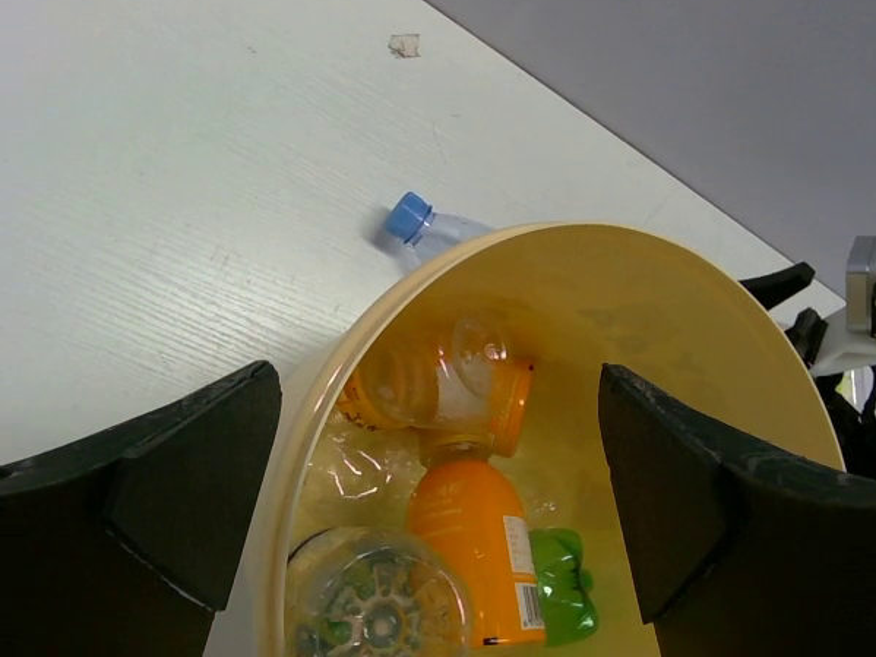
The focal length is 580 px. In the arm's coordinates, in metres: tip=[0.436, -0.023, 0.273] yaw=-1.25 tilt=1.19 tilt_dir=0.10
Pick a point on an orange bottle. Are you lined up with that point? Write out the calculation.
Orange bottle: at (465, 509)
Where the gripper would land if it went straight down: (259, 421)
Offset right in the picture ≈ 0.077 m
Offset up in the picture ≈ -0.047 m
Picture right, in the arm's axes = (cos(yaw), sin(yaw)) = (cos(-1.25), sin(-1.25)) = (0.315, -0.949)
Picture up, in the arm's axes = (-sin(yaw), cos(yaw)) = (0.949, 0.315)
Move = offset right * picture right + offset up * picture up = 0.077 * (0.315, -0.949) + (-0.047) * (0.949, 0.315) = (-0.020, -0.088) m
Target = tip + move = (0.436, -0.023) + (-0.020, -0.088) = (0.416, -0.111) m
Distance to move = sqrt((-0.020)^2 + (-0.088)^2) = 0.090 m
Lined up (within 0.02 m)? 0.090 >= 0.02, so no
